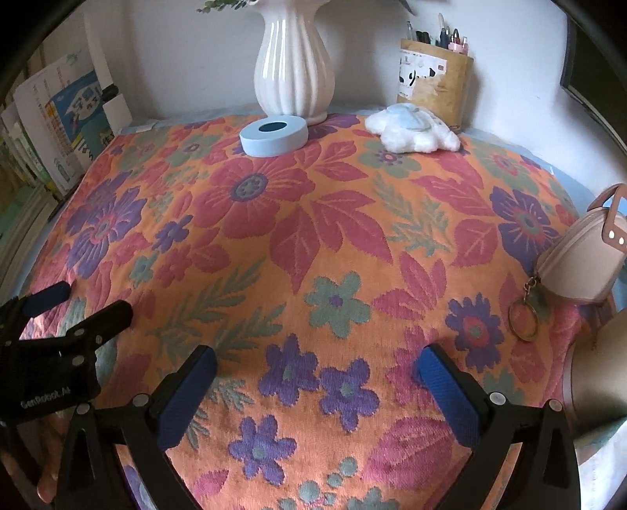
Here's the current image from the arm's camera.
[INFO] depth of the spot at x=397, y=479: 3.0 inches
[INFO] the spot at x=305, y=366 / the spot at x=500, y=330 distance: 4.5 inches
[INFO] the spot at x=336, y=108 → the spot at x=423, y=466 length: 14.7 inches
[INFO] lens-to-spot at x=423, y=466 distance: 3.1 inches
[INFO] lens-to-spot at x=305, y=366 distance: 4.2 inches
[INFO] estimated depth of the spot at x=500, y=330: 4.3 inches
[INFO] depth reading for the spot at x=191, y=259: 5.6 inches
